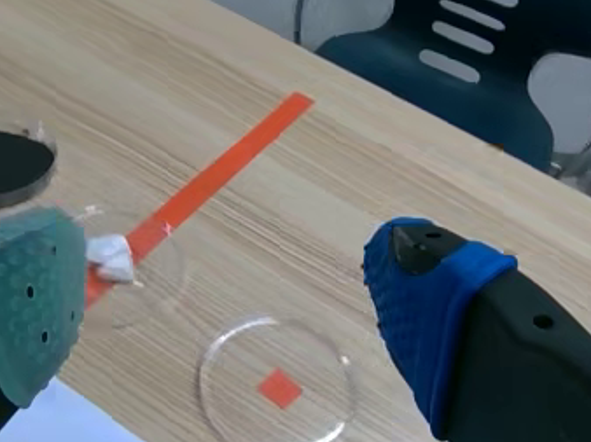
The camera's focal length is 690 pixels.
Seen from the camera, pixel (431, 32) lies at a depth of 119.1 cm.
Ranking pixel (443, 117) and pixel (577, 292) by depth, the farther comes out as pixel (443, 117).
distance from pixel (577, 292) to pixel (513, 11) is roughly 71.3 cm
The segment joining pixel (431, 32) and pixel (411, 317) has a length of 114.5 cm.
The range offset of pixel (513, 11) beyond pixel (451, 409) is 97.0 cm.
